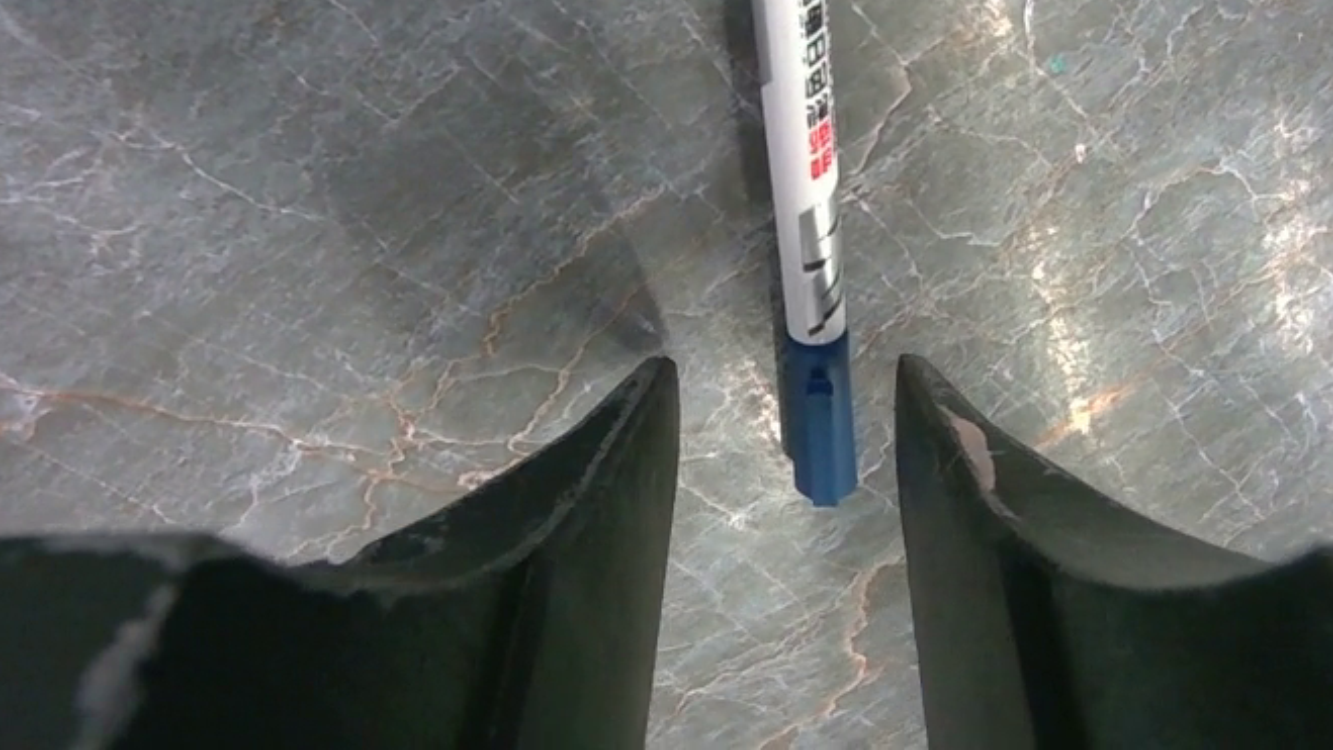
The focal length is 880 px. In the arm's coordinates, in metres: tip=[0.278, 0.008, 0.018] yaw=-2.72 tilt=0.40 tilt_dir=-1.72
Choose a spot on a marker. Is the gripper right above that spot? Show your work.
Marker: pixel (795, 83)
Going straight down, the gripper lands at: (773, 342)
Offset right in the picture ≈ 0.002 m
Offset up in the picture ≈ 0.052 m
Picture right, in the arm's axes = (cos(yaw), sin(yaw)) = (cos(-2.72), sin(-2.72)) = (-0.912, -0.409)
Picture up, in the arm's axes = (-sin(yaw), cos(yaw)) = (0.409, -0.912)
Move = offset right × picture right + offset up × picture up = 0.002 × (-0.912, -0.409) + 0.052 × (0.409, -0.912) = (0.019, -0.048) m
Target = tip + move = (0.278, 0.008) + (0.019, -0.048) = (0.297, -0.040) m
Length of the move = √(0.019² + (-0.048)²) = 0.052 m
Lined up (within 0.02 m)? 0.052 ≥ 0.02, so no
